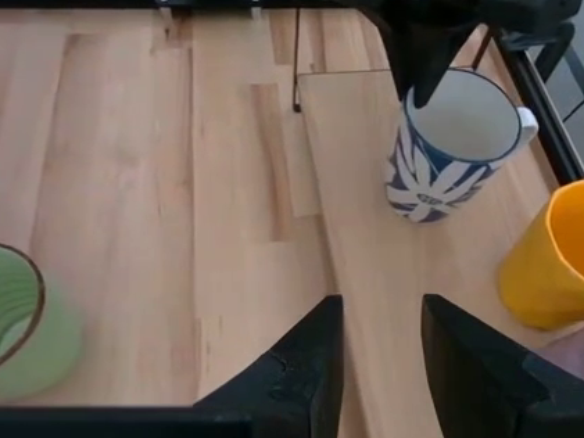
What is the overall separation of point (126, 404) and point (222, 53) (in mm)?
388

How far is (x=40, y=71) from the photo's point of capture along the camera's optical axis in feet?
1.712

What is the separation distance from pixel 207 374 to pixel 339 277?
0.129 meters

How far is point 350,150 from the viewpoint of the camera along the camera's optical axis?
424 mm

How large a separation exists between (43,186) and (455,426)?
456 mm

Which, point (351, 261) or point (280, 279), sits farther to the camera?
point (280, 279)

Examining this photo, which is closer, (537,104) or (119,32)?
(537,104)

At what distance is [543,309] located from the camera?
307 mm

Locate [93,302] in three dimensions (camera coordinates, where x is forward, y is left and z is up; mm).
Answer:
(392, 163, -70)

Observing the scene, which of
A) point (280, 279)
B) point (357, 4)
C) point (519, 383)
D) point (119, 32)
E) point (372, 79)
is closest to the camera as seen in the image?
point (519, 383)

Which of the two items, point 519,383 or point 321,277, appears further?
point 321,277

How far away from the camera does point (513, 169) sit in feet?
1.369

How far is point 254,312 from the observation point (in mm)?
390

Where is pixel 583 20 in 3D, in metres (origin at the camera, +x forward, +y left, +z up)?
(1.949, -1.333, 0.916)

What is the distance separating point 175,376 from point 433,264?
0.226 metres

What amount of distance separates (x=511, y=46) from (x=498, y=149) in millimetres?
303

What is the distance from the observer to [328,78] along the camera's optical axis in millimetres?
470

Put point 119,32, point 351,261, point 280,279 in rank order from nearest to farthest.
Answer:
point 351,261 → point 280,279 → point 119,32

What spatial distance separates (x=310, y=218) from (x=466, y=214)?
0.146 meters

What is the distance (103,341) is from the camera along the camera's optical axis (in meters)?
0.376

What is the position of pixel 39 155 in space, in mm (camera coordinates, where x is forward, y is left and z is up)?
(466, 241, 60)

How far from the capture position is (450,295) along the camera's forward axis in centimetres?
35.3

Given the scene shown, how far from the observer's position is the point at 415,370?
0.323 m
